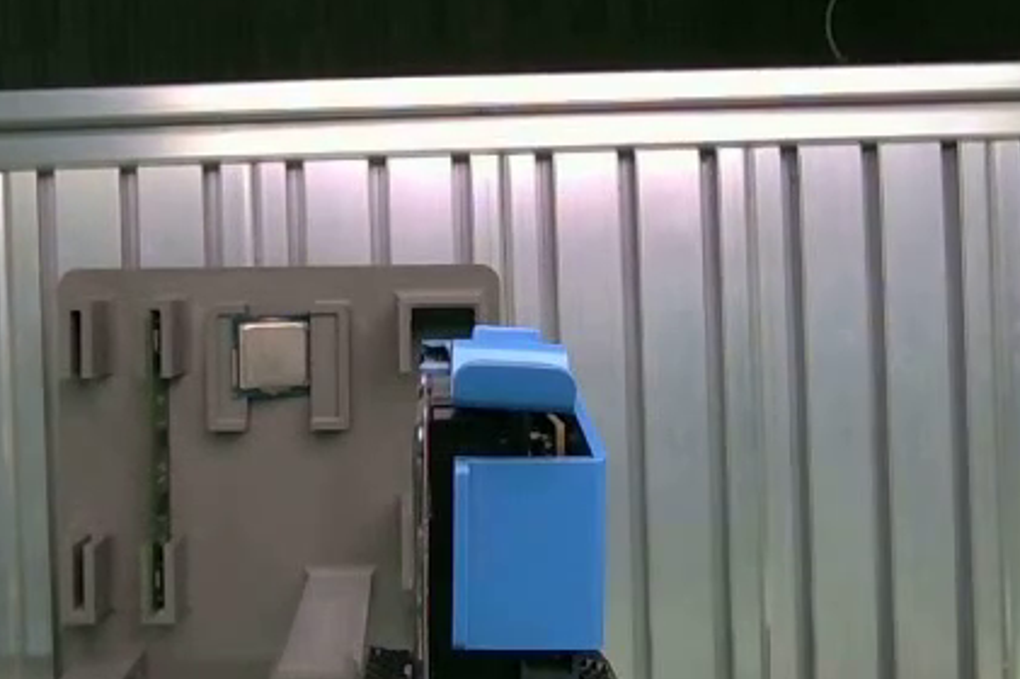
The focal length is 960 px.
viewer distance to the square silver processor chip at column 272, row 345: 43.8 cm.
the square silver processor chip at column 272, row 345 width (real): 3.1 cm.
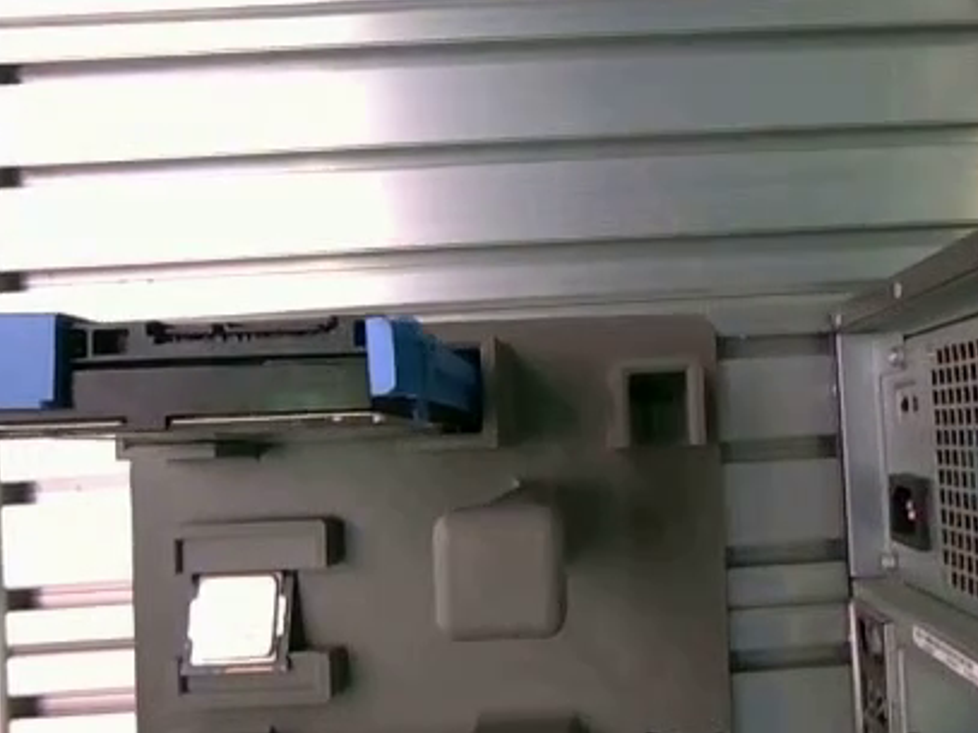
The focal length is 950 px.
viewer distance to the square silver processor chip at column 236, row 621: 33.8 cm.
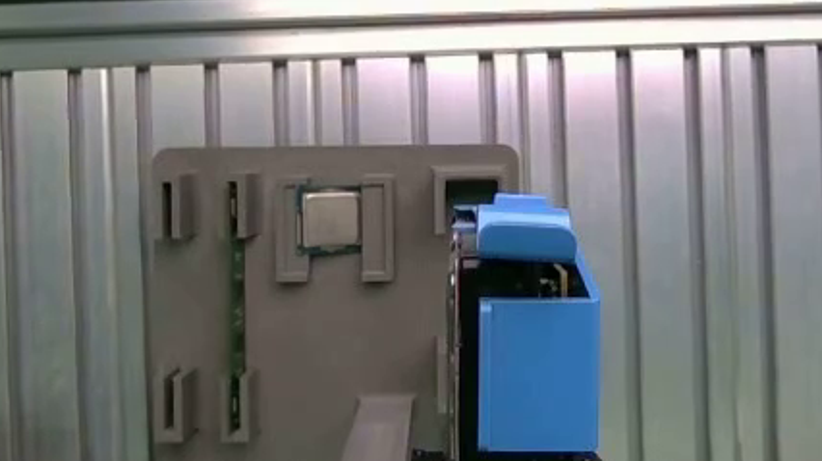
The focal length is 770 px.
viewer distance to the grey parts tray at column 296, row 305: 42.9 cm.
